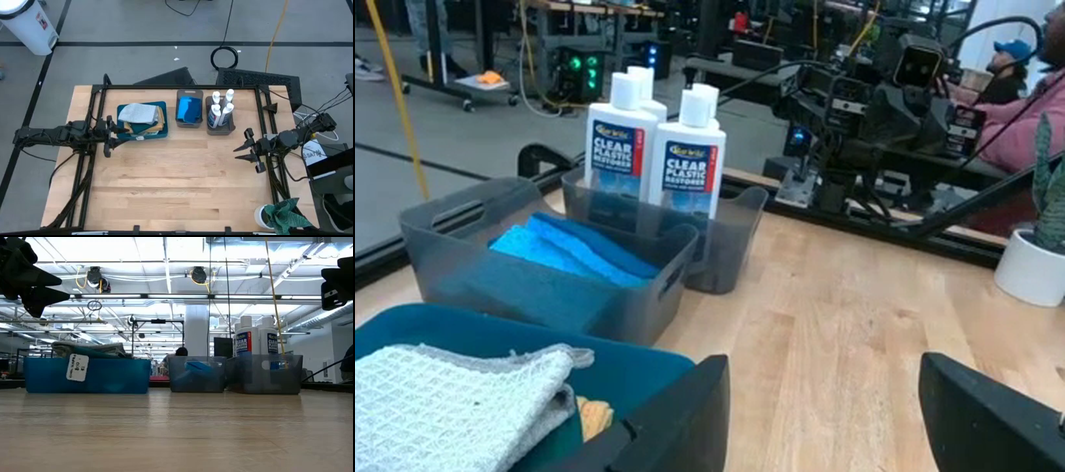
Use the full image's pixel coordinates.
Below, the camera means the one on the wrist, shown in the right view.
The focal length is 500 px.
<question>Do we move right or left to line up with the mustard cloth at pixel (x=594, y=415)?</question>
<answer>left</answer>
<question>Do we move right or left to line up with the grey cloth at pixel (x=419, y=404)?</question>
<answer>left</answer>
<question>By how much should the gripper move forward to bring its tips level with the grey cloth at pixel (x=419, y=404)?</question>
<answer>about 7.5cm</answer>
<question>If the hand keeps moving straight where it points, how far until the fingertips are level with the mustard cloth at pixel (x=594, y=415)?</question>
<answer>about 13.1cm</answer>
